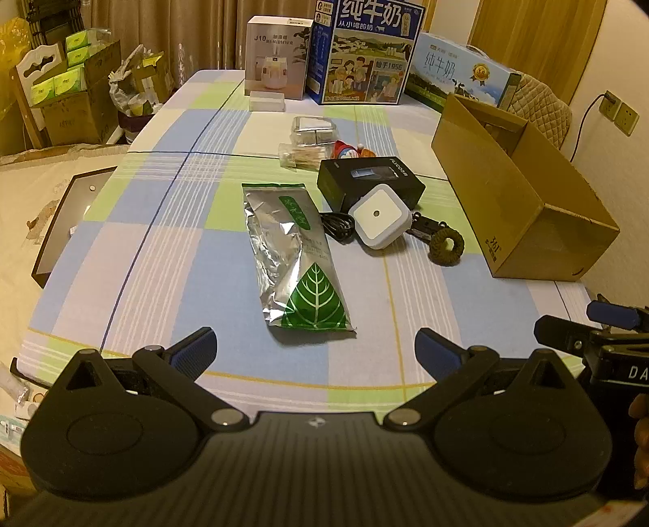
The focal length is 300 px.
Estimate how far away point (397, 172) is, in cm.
39.6
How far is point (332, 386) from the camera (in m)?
0.246
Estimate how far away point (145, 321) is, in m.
0.255
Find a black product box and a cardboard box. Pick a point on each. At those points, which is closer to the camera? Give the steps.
Black product box: pixel (345, 180), depth ~ 36.6 cm
Cardboard box: pixel (539, 222), depth ~ 27.3 cm
Depths: 27.3 < 36.6
Closer to the camera: cardboard box
